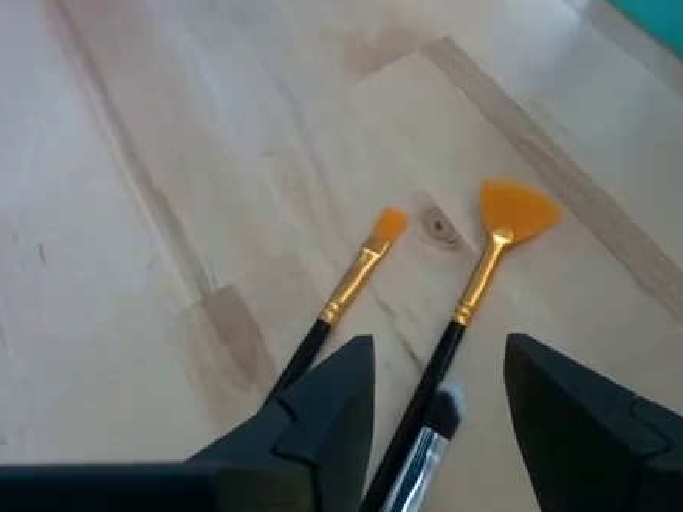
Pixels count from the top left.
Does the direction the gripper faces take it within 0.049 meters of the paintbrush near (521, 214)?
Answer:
Yes.
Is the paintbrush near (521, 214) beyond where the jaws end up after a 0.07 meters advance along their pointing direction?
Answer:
No.
